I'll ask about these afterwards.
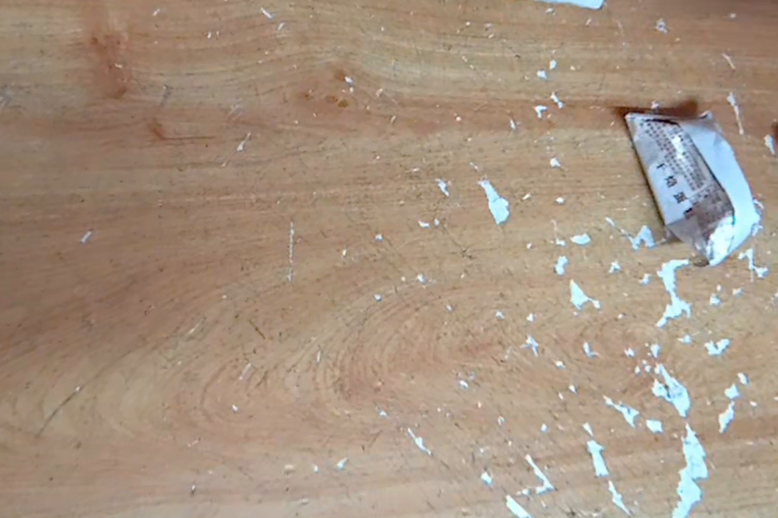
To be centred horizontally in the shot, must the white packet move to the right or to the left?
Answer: left
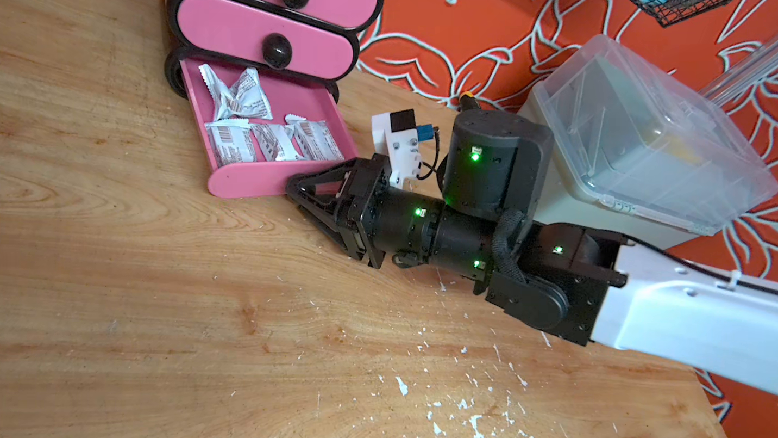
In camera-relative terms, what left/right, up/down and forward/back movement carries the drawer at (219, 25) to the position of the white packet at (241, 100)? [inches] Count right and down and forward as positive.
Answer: +0.1, +1.6, +2.2
